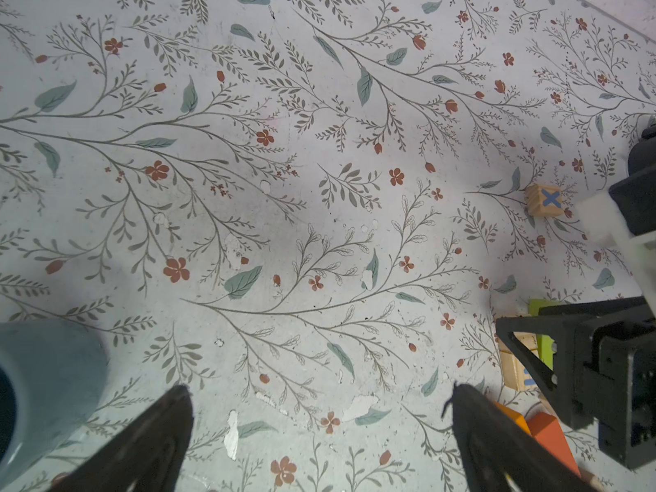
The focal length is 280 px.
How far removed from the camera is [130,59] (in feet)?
0.750

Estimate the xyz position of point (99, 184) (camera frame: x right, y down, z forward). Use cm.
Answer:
(-17.4, -4.4, 21.0)

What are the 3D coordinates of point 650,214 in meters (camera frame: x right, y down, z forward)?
(0.175, -0.016, 0.152)

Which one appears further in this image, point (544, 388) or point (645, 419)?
point (544, 388)

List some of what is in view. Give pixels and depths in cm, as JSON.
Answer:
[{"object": "blue-grey cup", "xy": [19, 404], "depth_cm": 12.4}]

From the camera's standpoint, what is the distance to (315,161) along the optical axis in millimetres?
253

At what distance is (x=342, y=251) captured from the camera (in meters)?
0.247

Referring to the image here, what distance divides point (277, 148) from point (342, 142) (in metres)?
0.062

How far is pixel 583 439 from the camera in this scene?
276 millimetres

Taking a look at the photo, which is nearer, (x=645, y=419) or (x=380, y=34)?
(x=645, y=419)

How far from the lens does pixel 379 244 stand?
25.6 cm

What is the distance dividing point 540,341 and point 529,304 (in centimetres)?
3.5

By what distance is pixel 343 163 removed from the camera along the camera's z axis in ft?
0.852

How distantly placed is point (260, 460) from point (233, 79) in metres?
0.294

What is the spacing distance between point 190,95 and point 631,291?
0.500 metres

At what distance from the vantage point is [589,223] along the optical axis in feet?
0.569

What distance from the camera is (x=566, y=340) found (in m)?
0.172

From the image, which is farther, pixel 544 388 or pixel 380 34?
pixel 380 34
